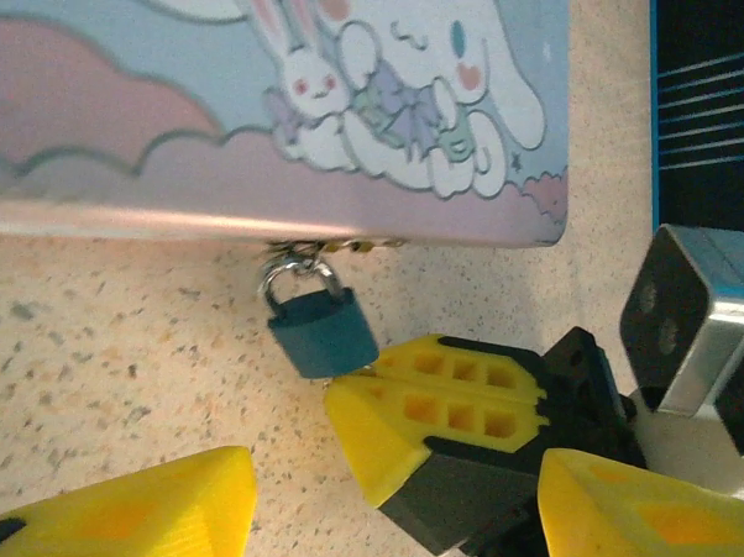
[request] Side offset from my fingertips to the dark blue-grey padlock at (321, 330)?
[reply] left: 2.0 cm
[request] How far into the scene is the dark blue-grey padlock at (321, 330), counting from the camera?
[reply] approx. 12.7 cm
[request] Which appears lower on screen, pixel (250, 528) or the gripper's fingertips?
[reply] pixel (250, 528)
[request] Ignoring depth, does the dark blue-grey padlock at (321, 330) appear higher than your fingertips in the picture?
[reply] yes
